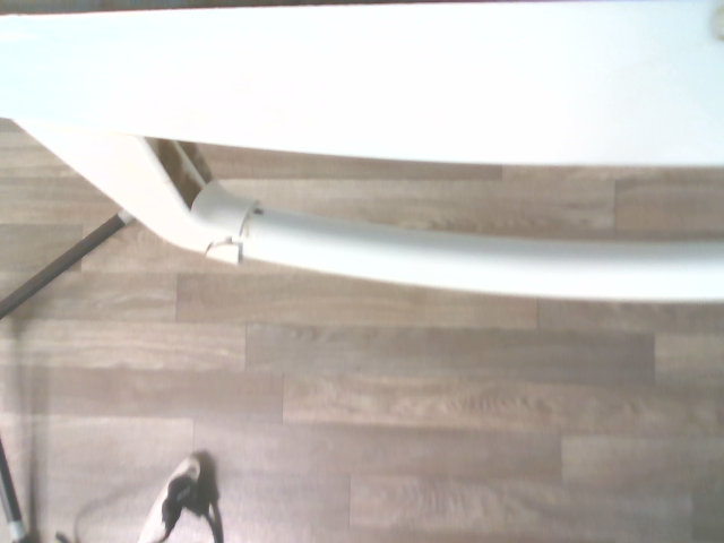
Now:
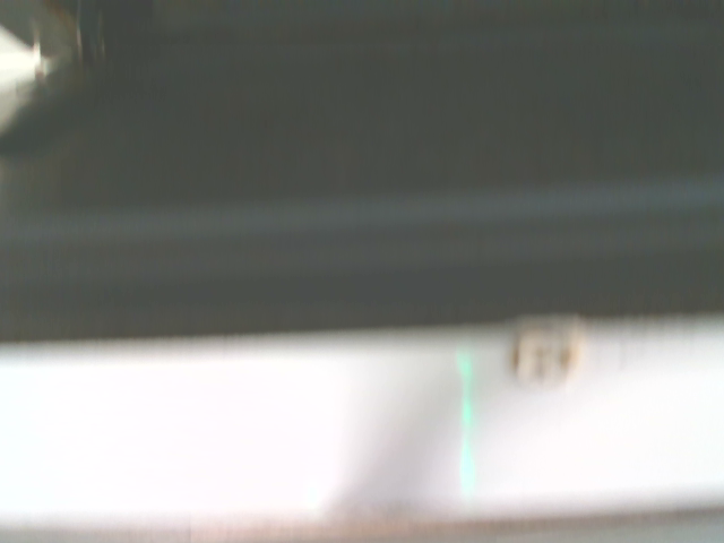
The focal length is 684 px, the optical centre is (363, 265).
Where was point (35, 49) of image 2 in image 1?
out of view
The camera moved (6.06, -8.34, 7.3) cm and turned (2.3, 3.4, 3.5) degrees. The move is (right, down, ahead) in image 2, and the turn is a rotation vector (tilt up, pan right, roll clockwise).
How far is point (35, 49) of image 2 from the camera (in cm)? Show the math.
In image 1: out of view, so can't triangulate
Depth by eye ≈ 46.1 cm
